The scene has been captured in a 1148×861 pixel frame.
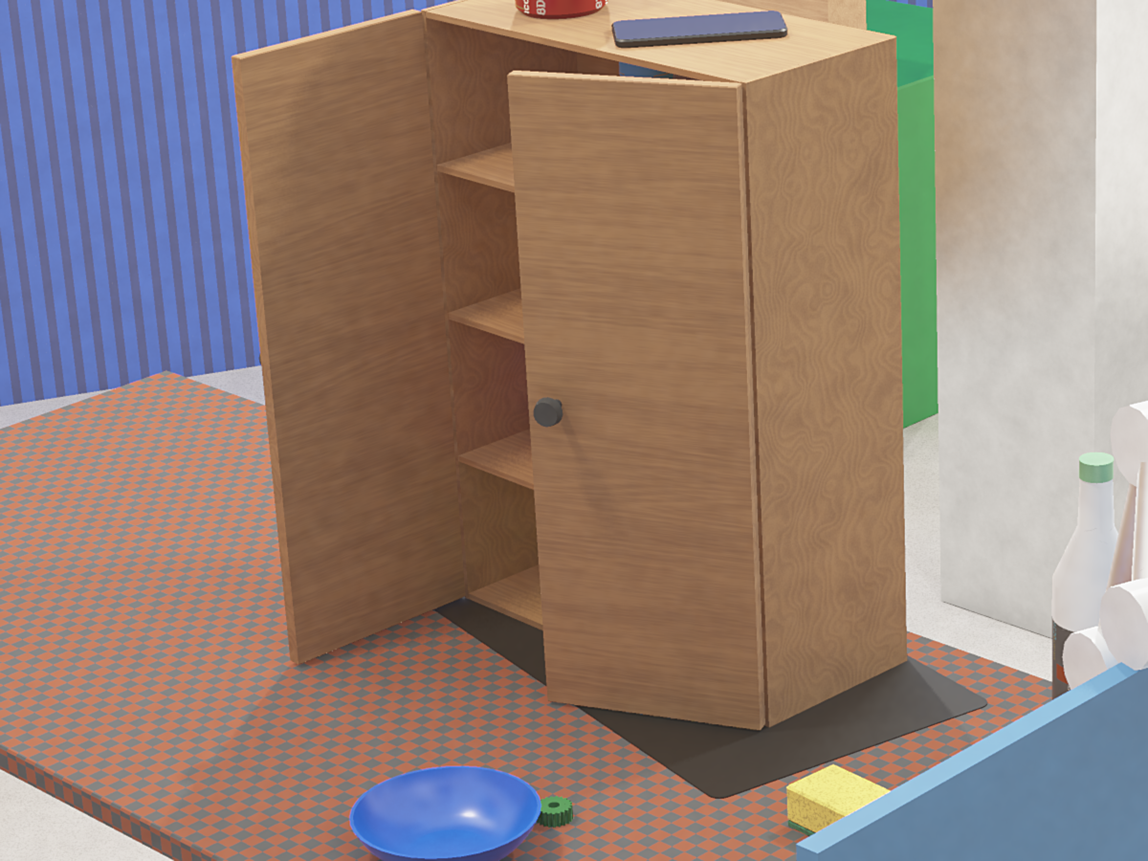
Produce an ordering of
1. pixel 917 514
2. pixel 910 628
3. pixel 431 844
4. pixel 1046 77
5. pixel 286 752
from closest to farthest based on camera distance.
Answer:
pixel 431 844, pixel 286 752, pixel 1046 77, pixel 910 628, pixel 917 514

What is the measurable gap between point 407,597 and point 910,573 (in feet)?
7.318

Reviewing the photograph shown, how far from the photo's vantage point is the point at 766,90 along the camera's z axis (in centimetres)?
272.0

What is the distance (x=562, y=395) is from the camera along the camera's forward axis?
287.0 centimetres

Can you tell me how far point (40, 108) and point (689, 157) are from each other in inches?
141.12

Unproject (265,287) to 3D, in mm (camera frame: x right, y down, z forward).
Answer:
(-293, -136, 2964)

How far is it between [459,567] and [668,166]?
0.639 m

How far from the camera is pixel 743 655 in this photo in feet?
9.499

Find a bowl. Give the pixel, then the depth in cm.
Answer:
[446, 815], 278.6 cm

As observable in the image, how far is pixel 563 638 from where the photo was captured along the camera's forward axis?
2.966 metres

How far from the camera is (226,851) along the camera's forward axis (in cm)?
276.5

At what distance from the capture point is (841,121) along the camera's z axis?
2795mm

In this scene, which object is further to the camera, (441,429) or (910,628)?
(910,628)

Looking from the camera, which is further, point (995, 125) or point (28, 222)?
point (28, 222)

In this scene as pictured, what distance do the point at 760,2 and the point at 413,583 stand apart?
93.83 inches

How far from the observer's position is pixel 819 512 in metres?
2.903

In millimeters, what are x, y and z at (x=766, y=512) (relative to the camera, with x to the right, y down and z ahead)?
(177, 75, 2853)

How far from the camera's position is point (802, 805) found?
8.947 ft
